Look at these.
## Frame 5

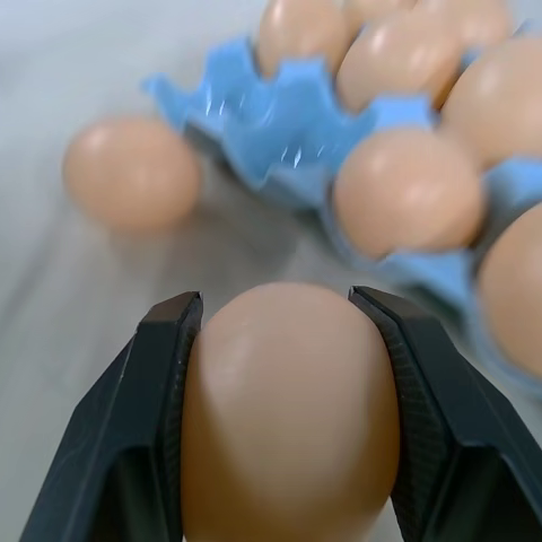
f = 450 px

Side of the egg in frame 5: left.
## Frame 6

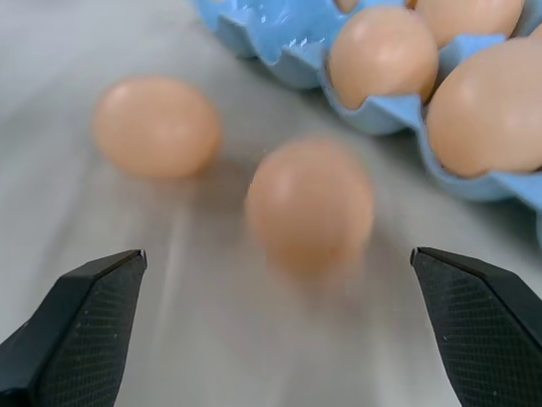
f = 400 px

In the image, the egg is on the left.
